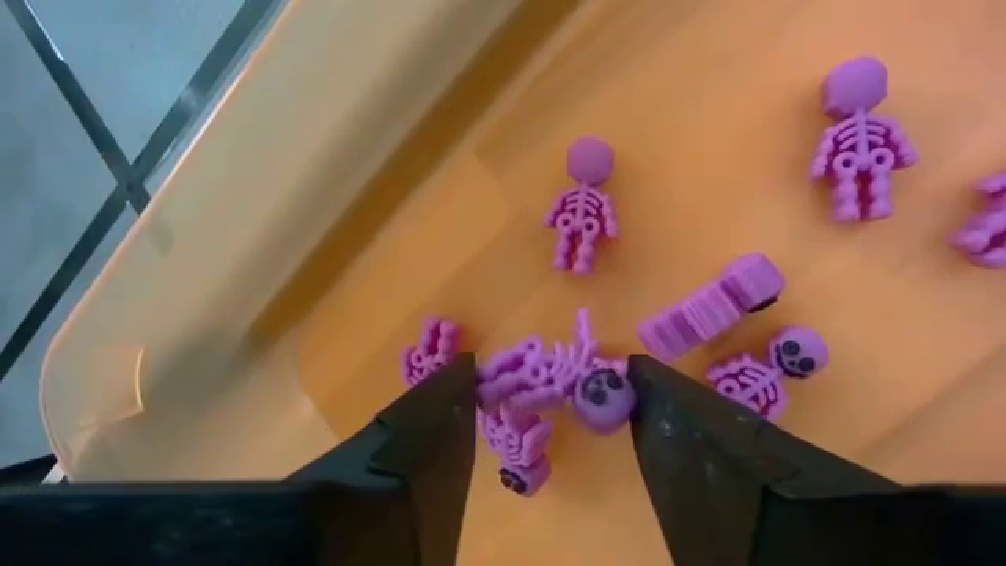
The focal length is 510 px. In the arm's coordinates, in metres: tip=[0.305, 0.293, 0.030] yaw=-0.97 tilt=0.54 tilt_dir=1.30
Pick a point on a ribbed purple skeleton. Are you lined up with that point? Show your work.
Ribbed purple skeleton: pixel (543, 378)
Going straight down, the gripper lands at: (566, 372)
Error right in the image ≈ -0.005 m
Error up in the image ≈ -0.002 m
Image right, in the arm's axes = (cos(yaw), sin(yaw)) = (cos(-0.97), sin(-0.97)) = (0.565, -0.825)
Image up, in the arm's axes = (-sin(yaw), cos(yaw)) = (0.825, 0.565)
Move = error right × image right + error up × image up = -0.005 × (0.565, -0.825) + (-0.002) × (0.825, 0.565) = (-0.004, 0.003) m
New position = tip + move = (0.305, 0.293) + (-0.004, 0.003) = (0.301, 0.296) m
Length of the move = √((-0.004)² + 0.003²) = 0.005 m
Lined up (within 0.02 m)? 0.005 < 0.02, so yes
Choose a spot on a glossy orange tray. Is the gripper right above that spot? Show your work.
Glossy orange tray: pixel (205, 299)
Going straight down, the gripper lands at: (566, 372)
Error right in the image ≈ -0.098 m
Error up in the image ≈ 0.018 m
Image right, in the arm's axes = (cos(yaw), sin(yaw)) = (cos(-0.97), sin(-0.97)) = (0.565, -0.825)
Image up, in the arm's axes = (-sin(yaw), cos(yaw)) = (0.825, 0.565)
Move = error right × image right + error up × image up = -0.098 × (0.565, -0.825) + 0.018 × (0.825, 0.565) = (-0.041, 0.091) m
New position = tip + move = (0.305, 0.293) + (-0.041, 0.091) = (0.264, 0.384) m
Length of the move = √((-0.041)² + 0.091²) = 0.100 m
Lined up (within 0.02 m)? 0.100 ≥ 0.02, so no
